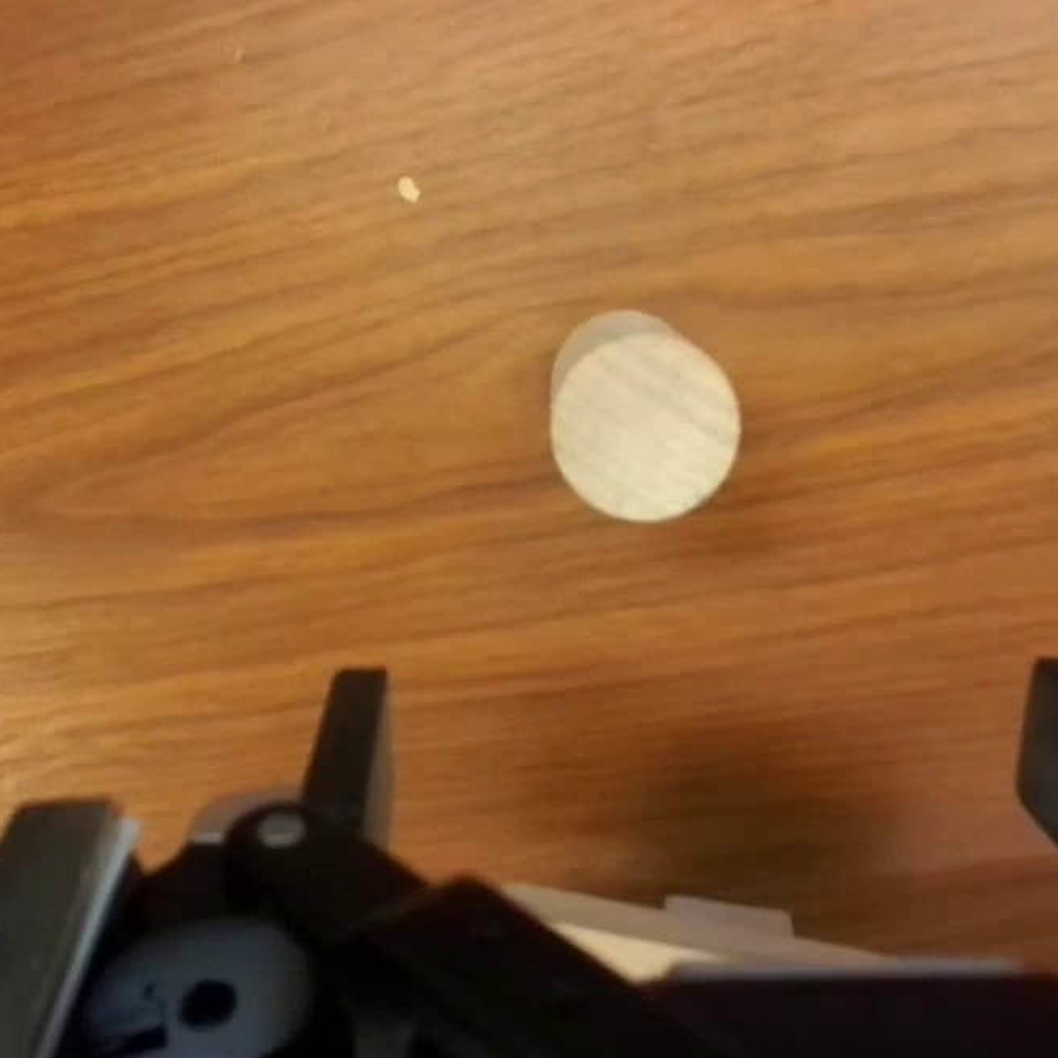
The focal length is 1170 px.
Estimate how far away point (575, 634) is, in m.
0.265
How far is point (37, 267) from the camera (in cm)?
27.5
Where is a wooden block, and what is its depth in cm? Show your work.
Pixel: (645, 409)
Opposite edges: (551, 416), (739, 416)
Span in pixels = 739 − 551 = 188 px
Real span ≈ 3.1 cm
Depth = focal length × real span / span in pixels = 1170 × 3.1 / 188 = 19.3 cm
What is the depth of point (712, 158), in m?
0.240
